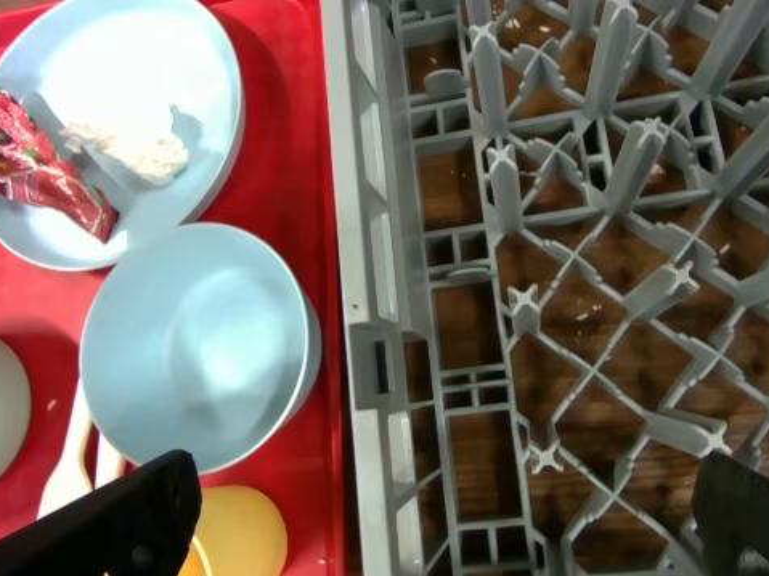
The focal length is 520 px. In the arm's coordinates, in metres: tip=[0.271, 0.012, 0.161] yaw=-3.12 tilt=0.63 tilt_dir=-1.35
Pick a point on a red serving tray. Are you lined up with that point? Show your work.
Red serving tray: at (7, 297)
Going straight down, the gripper lands at: (495, 422)
Offset right in the picture ≈ -0.303 m
Offset up in the picture ≈ 0.070 m
Picture right, in the arm's axes = (cos(yaw), sin(yaw)) = (cos(-3.12), sin(-3.12)) = (-1.000, -0.022)
Picture up, in the arm's axes = (-sin(yaw), cos(yaw)) = (0.022, -1.000)
Move = offset right · picture right + offset up · picture up = -0.303 · (-1.000, -0.022) + 0.070 · (0.022, -1.000) = (0.305, -0.063) m
New position = tip + move = (0.271, 0.012) + (0.305, -0.063) = (0.576, -0.051) m
Length of the move = √(0.305² + (-0.063)²) = 0.311 m
Lined up (within 0.02 m)? 0.311 ≥ 0.02, so no
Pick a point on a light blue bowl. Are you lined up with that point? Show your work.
Light blue bowl: at (199, 345)
Going straight down, the gripper lands at: (495, 422)
Offset right in the picture ≈ -0.165 m
Offset up in the picture ≈ 0.039 m
Picture right, in the arm's axes = (cos(yaw), sin(yaw)) = (cos(-3.12), sin(-3.12)) = (-1.000, -0.022)
Picture up, in the arm's axes = (-sin(yaw), cos(yaw)) = (0.022, -1.000)
Move = offset right · picture right + offset up · picture up = -0.165 · (-1.000, -0.022) + 0.039 · (0.022, -1.000) = (0.166, -0.035) m
New position = tip + move = (0.271, 0.012) + (0.166, -0.035) = (0.437, -0.023) m
Length of the move = √(0.166² + (-0.035)²) = 0.170 m
Lined up (within 0.02 m)? 0.170 ≥ 0.02, so no
